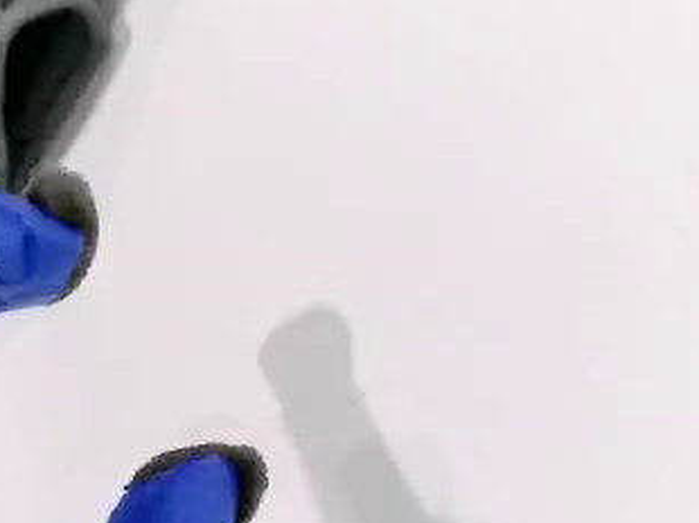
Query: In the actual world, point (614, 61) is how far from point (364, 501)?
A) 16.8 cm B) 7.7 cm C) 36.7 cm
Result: B)
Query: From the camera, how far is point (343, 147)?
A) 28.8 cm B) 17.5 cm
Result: B)
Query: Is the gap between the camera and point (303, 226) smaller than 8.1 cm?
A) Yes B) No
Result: B)
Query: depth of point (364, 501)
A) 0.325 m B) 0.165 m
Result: B)
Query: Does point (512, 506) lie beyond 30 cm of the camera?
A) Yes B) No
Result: B)
